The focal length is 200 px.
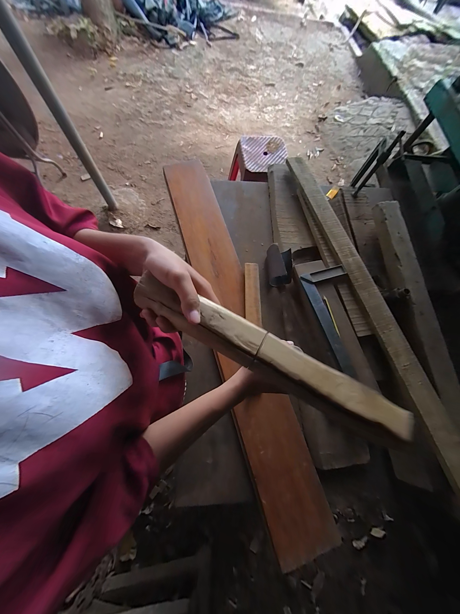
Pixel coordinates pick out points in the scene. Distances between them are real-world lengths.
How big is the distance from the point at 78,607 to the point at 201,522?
1.675 feet

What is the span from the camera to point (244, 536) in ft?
3.33

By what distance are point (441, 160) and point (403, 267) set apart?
0.51 m

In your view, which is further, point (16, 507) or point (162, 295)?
point (162, 295)

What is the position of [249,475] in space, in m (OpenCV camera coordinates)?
(0.040, 0.341, 0.410)

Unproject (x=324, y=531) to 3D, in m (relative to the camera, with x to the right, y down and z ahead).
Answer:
(0.183, 0.434, 0.391)

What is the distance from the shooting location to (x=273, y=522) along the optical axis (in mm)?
387

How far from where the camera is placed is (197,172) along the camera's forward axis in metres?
0.65

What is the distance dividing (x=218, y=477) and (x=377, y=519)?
1.27 meters

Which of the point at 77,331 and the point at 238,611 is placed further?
the point at 238,611

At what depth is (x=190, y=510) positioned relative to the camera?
1108 millimetres

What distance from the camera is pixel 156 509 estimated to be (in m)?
0.98

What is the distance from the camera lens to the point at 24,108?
1055mm

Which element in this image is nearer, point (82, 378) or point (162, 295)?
point (82, 378)

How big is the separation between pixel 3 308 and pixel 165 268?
0.12 meters

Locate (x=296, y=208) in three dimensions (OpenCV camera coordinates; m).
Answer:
(0.205, -0.306, 0.630)

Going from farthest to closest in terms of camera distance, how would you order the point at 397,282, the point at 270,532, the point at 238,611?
the point at 238,611 → the point at 397,282 → the point at 270,532

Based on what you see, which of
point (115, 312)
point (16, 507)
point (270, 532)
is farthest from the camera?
point (270, 532)

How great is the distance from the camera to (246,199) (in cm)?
65.3

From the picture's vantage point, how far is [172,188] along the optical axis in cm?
63.3

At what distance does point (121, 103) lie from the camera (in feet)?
6.10

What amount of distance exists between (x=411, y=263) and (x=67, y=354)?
74.0cm
